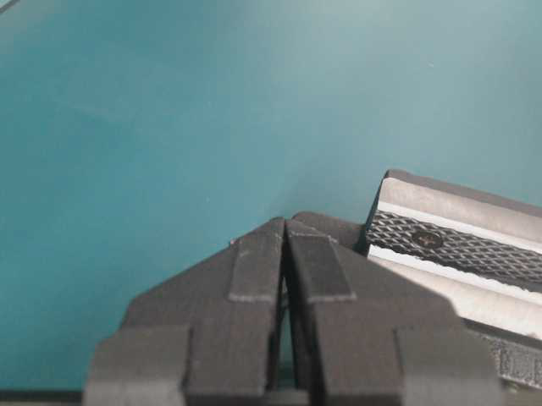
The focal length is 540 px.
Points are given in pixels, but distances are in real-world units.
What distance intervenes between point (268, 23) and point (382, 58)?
0.081m

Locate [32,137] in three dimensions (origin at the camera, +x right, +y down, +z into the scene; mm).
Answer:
(-123, -34, 289)

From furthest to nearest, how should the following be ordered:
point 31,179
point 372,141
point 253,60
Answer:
point 253,60 > point 372,141 > point 31,179

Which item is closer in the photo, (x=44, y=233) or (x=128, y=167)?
(x=44, y=233)

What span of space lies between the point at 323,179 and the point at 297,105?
0.059 metres

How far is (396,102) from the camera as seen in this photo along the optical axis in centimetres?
32.7

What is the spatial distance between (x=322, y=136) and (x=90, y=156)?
126 mm

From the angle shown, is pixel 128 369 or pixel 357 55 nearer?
pixel 128 369

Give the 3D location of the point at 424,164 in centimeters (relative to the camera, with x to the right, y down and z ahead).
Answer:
(8.9, -2.0, 29.7)

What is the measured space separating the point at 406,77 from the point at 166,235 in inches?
7.55

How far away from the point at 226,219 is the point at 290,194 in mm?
36

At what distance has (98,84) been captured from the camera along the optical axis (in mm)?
316

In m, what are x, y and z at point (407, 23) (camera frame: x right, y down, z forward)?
(0.105, -0.128, 0.387)

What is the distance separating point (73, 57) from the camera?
0.330 m

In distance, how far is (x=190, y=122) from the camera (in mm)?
301

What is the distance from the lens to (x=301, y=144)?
0.297 meters

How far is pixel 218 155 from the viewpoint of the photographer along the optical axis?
286 millimetres

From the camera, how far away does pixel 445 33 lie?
0.383 meters

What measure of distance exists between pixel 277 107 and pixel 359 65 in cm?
7.2

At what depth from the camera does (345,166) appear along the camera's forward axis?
29.0 cm

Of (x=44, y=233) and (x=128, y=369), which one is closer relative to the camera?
(x=128, y=369)

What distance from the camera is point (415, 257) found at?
134 mm

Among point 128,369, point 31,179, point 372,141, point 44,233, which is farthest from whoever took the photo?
point 372,141
